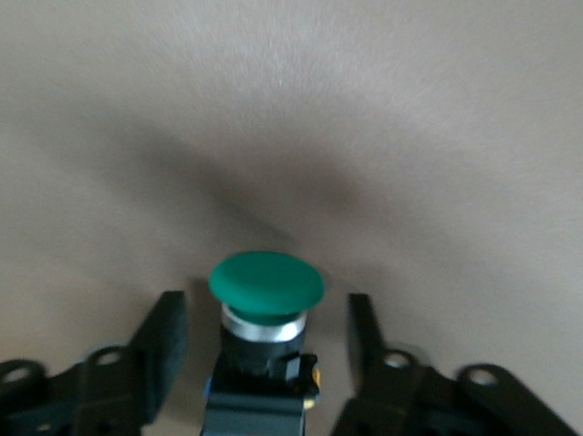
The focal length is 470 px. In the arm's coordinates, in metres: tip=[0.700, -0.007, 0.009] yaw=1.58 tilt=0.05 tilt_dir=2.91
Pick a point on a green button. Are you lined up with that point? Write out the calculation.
Green button: pixel (267, 286)
Where the gripper would land: (268, 319)
Offset right in the image ≈ 0.000 m
Offset up in the image ≈ 0.015 m
Image right, in the arm's axes = (cos(yaw), sin(yaw)) = (cos(1.58), sin(1.58)) = (-0.009, 1.000)
Image up, in the arm's axes = (-sin(yaw), cos(yaw)) = (-1.000, -0.009)
Move = offset right × image right + offset up × image up = 0.000 × (-0.009, 1.000) + 0.015 × (-1.000, -0.009) = (-0.015, 0.000) m
Goal = tip + move = (0.700, -0.007) + (-0.015, 0.000) = (0.685, -0.007) m
Distance to move = √((-0.015)² + 0.000²) = 0.015 m
Lined up (within 0.02 m)? 0.015 < 0.02, so yes
